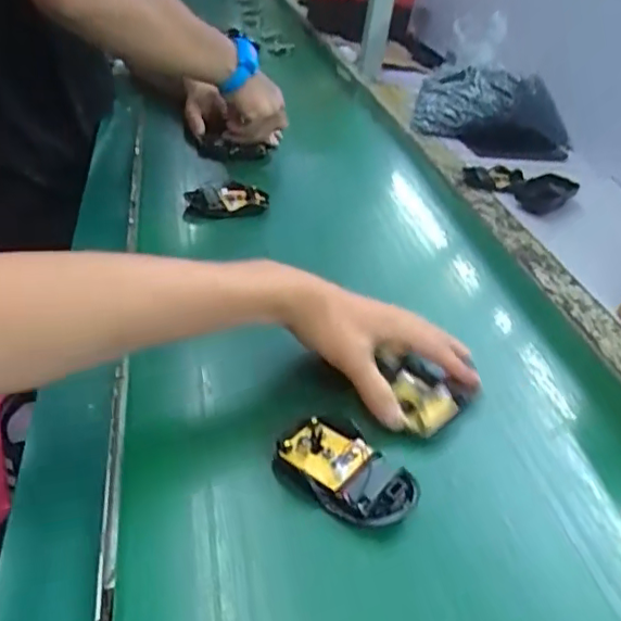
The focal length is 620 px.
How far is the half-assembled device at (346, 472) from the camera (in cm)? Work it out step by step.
Endpoints: (289, 430), (406, 516)
Physical size: about 9.3 cm
Size in pixels = sqrt((406 - 289)^2 + (516 - 430)^2) = 145 px
Distance = focal length * physical size / size in pixels = 620 * 9.3 / 145 = 39.8 cm
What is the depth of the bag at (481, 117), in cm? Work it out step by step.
Endpoints: (410, 122), (569, 138)
Physical size: about 25.8 cm
Size in pixels = sqrt((569 - 410)^2 + (138 - 122)^2) = 160 px
Distance = focal length * physical size / size in pixels = 620 * 25.8 / 160 = 100.0 cm
